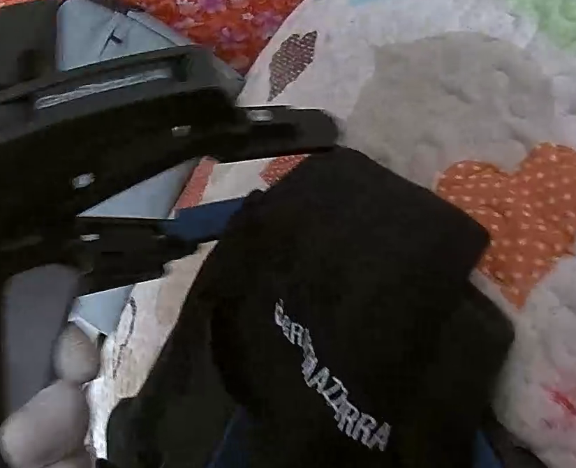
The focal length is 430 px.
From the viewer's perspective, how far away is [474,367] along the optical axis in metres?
0.10

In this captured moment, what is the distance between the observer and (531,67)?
0.13 metres

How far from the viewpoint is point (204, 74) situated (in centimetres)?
11.8

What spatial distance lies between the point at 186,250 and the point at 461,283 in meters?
0.14

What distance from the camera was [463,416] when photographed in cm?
9.3

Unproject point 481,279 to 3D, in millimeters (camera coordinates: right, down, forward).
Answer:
(57, 13, 118)

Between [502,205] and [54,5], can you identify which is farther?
[54,5]

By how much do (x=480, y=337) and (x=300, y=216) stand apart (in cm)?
8.3

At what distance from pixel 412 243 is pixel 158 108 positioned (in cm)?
8.2

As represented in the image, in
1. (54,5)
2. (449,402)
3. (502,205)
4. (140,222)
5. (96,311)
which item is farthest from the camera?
(96,311)

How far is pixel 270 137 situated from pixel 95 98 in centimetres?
6.8

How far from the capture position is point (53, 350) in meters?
0.12

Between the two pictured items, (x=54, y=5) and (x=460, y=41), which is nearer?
(x=54, y=5)

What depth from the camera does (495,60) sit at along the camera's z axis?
0.494 feet

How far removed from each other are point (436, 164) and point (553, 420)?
0.10m

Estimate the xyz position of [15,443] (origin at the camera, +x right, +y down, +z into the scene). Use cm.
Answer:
(-8.6, 5.8, 10.0)

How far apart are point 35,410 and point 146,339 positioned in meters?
0.30

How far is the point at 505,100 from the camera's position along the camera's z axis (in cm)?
13.9

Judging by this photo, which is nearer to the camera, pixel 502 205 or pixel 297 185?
pixel 502 205

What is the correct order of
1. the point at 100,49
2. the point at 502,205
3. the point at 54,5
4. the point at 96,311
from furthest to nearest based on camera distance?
1. the point at 96,311
2. the point at 100,49
3. the point at 54,5
4. the point at 502,205

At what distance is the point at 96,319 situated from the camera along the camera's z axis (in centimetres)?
55.0

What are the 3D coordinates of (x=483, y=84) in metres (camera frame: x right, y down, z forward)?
(0.075, -0.063, 0.152)

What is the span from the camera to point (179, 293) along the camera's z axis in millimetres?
351
